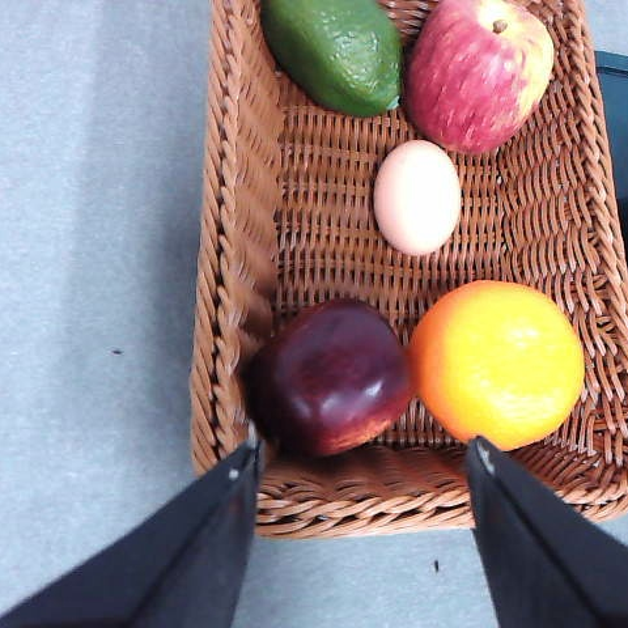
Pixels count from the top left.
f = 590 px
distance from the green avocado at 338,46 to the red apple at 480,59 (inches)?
2.7 in

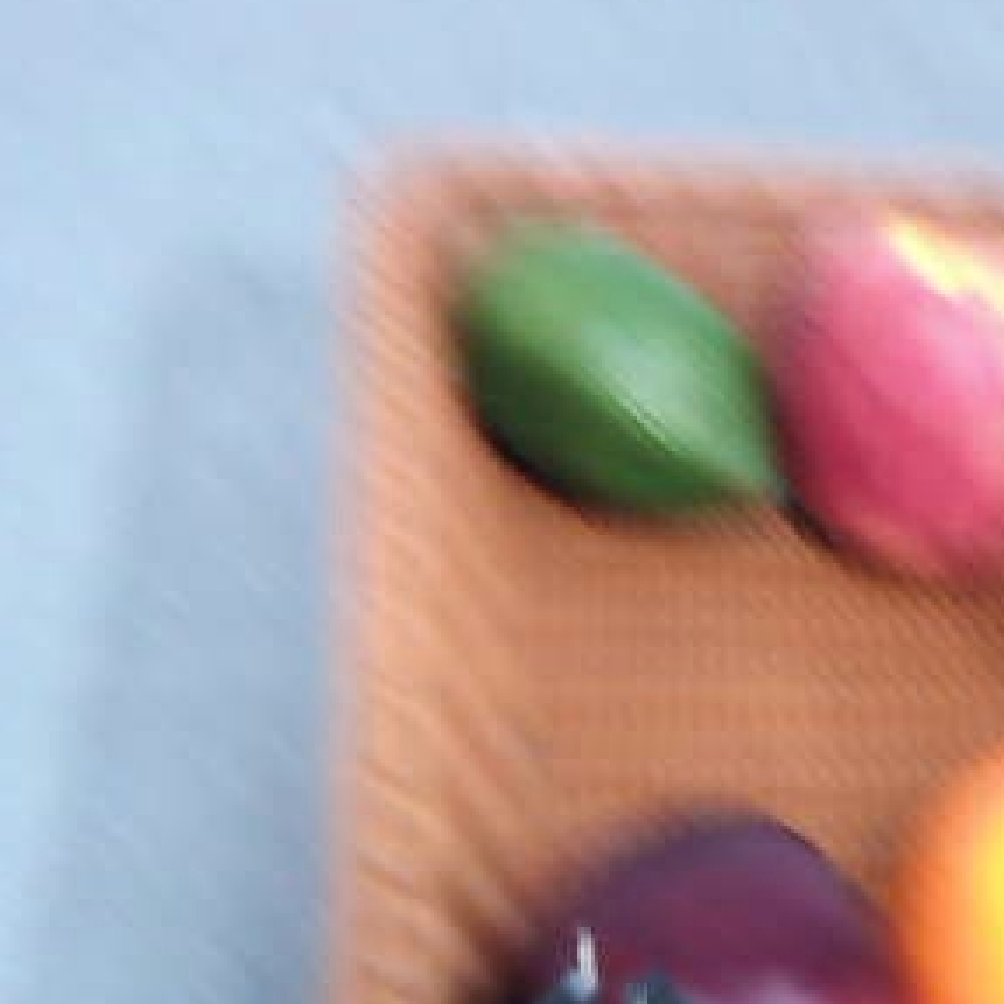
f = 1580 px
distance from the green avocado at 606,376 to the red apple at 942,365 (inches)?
2.9 in

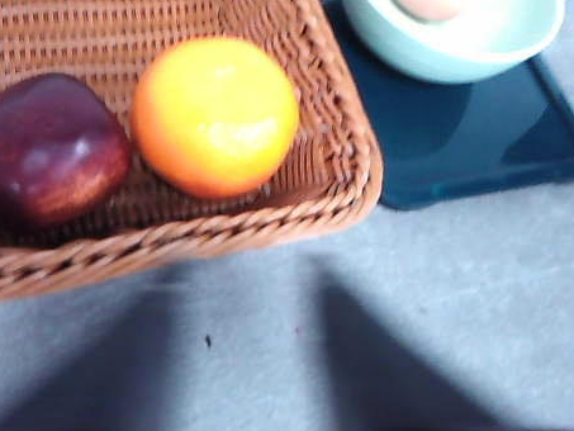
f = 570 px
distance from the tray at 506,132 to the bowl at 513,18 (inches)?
2.9 in

